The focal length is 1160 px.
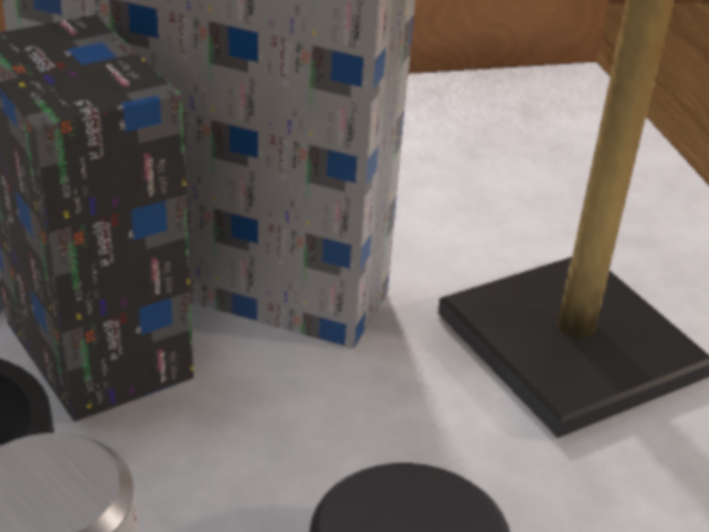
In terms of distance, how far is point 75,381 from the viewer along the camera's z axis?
1.805 ft

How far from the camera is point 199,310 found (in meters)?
0.640

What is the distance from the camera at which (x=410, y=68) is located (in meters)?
0.907

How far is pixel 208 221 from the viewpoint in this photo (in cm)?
60.7

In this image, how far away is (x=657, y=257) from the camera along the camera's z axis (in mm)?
707

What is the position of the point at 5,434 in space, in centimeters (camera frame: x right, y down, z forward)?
(-16.1, 7.8, 54.4)

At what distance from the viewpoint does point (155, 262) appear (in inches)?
21.24

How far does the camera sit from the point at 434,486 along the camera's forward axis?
1.622 feet

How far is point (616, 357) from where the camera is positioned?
0.603 m

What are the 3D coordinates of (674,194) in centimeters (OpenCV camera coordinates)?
(21.4, -4.8, 76.8)

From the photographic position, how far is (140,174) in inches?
20.03

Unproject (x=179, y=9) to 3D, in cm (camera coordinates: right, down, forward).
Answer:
(-8.0, -11.7, 54.4)
